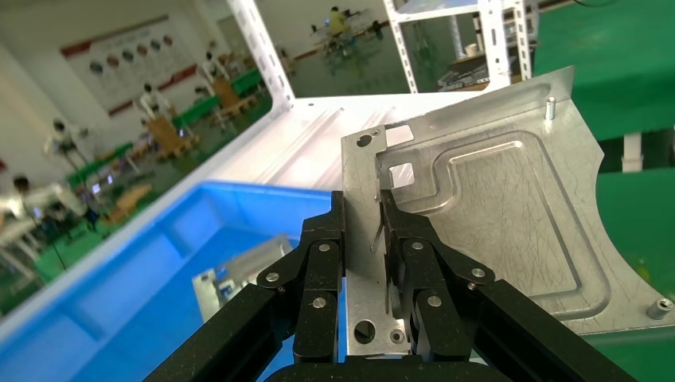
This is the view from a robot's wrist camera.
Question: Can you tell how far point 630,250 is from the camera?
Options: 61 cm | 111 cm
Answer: 61 cm

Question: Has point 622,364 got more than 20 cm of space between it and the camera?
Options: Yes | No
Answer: Yes

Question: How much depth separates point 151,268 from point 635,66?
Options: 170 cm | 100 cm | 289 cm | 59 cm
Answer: 100 cm

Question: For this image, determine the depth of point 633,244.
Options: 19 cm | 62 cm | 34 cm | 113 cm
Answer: 62 cm

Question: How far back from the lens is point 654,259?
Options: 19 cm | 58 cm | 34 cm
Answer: 58 cm

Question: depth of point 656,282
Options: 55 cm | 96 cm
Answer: 55 cm

